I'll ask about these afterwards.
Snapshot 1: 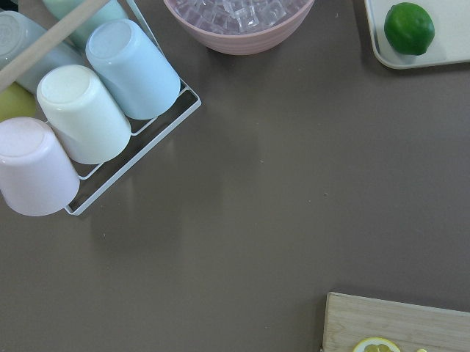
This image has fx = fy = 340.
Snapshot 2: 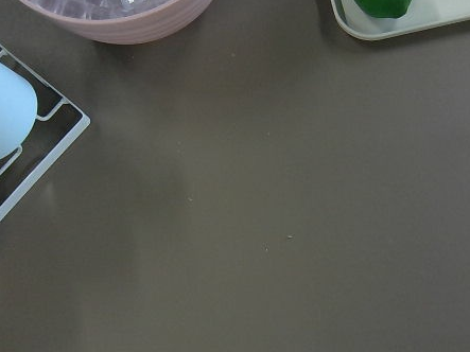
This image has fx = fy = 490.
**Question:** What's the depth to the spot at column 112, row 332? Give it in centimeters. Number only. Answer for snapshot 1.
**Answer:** 40.7

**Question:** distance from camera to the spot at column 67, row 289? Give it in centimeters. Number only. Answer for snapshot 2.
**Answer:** 41.2

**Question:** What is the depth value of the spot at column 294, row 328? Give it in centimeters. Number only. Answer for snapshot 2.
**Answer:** 38.7

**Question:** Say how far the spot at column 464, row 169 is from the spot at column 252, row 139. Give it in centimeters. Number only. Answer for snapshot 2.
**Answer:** 18.2

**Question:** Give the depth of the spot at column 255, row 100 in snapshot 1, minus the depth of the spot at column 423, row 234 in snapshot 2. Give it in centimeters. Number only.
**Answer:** 6.0

